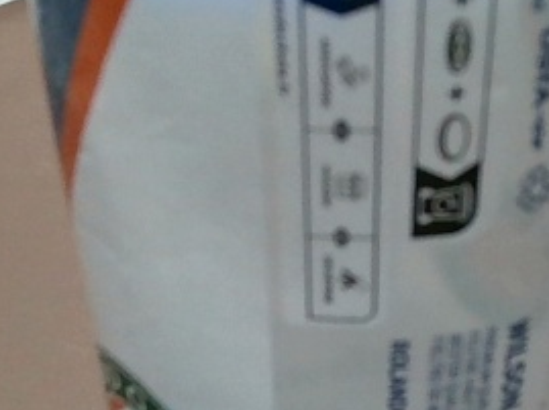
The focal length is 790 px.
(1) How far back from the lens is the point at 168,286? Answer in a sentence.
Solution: I'd estimate 8.2 cm.
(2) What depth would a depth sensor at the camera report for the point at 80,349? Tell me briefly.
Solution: Looks like 33.4 cm.
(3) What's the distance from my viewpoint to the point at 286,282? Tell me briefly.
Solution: Approximately 7.6 cm.
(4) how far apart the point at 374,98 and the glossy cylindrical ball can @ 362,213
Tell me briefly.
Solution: ~1.1 cm
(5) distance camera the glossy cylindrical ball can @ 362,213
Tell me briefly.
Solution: Roughly 7.2 cm.
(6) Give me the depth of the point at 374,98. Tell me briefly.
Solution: 6.7 cm or so.
